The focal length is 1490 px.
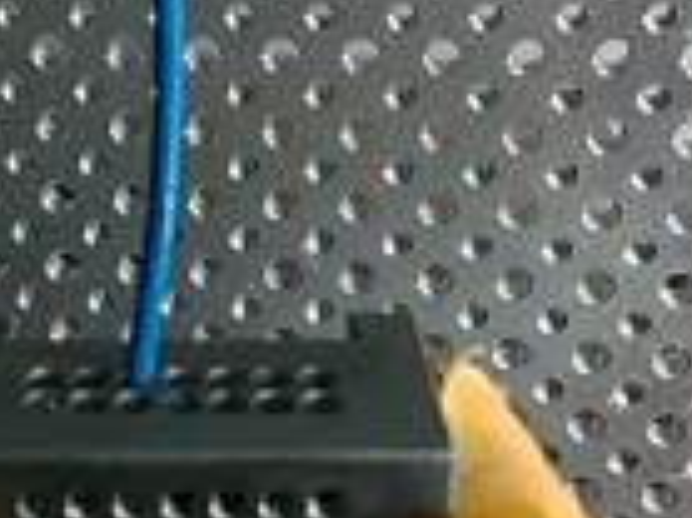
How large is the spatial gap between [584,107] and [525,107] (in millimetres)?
14

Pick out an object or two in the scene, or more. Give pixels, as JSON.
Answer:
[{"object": "connector", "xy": [181, 420]}, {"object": "blue cable", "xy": [166, 27]}]

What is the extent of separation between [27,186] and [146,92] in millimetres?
43

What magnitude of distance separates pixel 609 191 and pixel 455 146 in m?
0.04

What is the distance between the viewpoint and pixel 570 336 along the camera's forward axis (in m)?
0.40

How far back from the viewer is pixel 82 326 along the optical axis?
409 millimetres

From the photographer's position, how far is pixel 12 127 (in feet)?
1.27

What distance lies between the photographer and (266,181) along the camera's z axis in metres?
0.39

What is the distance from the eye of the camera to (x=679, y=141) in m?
0.38

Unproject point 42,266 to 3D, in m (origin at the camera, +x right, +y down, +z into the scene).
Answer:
(-0.083, 0.002, 0.402)

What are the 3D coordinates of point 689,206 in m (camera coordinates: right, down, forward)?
(0.085, -0.013, 0.388)

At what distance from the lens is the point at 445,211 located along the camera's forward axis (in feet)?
1.29

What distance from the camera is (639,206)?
0.39m

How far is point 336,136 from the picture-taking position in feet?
1.26
